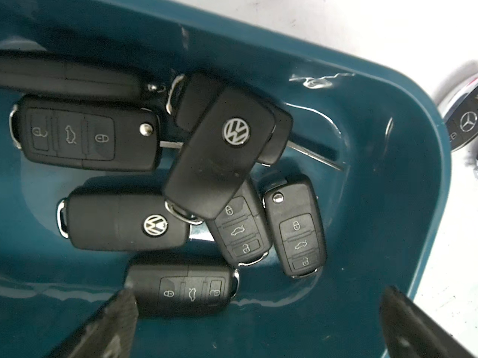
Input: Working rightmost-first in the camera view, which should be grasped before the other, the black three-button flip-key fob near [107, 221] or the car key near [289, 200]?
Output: the car key
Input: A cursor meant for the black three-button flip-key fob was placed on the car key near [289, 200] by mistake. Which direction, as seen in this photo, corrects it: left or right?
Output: left
